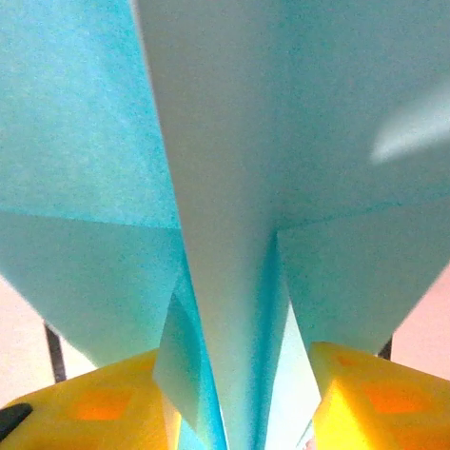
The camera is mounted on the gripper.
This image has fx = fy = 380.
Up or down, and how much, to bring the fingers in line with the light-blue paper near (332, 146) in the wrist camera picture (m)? 0.048 m up
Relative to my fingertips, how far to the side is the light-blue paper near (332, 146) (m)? 0.023 m to the right
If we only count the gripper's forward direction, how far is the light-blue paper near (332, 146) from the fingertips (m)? 0.028 m
